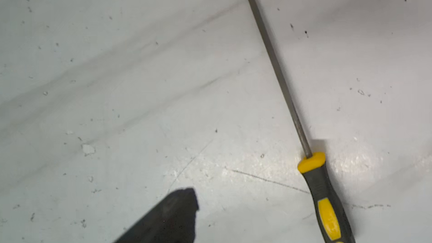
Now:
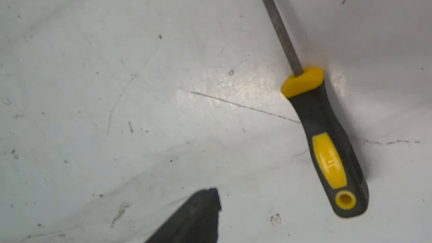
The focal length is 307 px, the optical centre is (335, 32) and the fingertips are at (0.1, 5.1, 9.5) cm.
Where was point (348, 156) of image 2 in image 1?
[342, 216]
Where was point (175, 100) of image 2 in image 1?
[220, 177]
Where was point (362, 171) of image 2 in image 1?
[351, 228]
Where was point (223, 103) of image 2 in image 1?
[255, 178]
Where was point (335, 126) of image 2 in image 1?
[333, 194]
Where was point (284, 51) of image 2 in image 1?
[300, 141]
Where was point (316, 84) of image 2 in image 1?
[321, 163]
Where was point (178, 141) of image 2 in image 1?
[217, 208]
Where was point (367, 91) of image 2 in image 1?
[353, 168]
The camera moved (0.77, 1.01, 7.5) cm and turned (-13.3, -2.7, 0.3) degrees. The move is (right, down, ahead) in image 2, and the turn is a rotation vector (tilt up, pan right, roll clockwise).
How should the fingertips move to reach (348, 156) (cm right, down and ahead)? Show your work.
Match in image 1: (342, 216)
Lens distortion: small, but non-square pixels can throw off triangulation
Estimated depth ≈ 11.9 cm
Right of the camera ≈ 0.5 cm
Down from the camera ≈ 4.5 cm
Offset = (right, down, depth) - fingertips = (0.5, 4.5, 11.9) - (0.1, 5.1, 9.5) = (0.4, -0.6, 2.4) cm
Between the fingers? no
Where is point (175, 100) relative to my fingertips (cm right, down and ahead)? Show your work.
Match in image 1: (220, 177)
Lens distortion: small
With the camera's turn undone = (220, 177) rotated by (13.3, 2.7, -0.3) degrees = (245, 96)
Disparity in x = 245 - 175 = 70 px
Pixels from centre = 245 - 335 = -90 px
Depth = (focal length × move right - pixels from centre × move ahead) / disparity = (307 × 0.77 - (-90) × 7.5) / 70 = (236.39 - (-675)) / 70 = 911.39 / 70 = 13.0 cm
Right of the camera ≈ -6.8 cm
Down from the camera ≈ 2.7 cm
Offset = (right, down, depth) - fingertips = (-6.8, 2.7, 13.0) - (0.1, 5.1, 9.5) = (-6.9, -2.4, 3.5) cm
Between the fingers? no
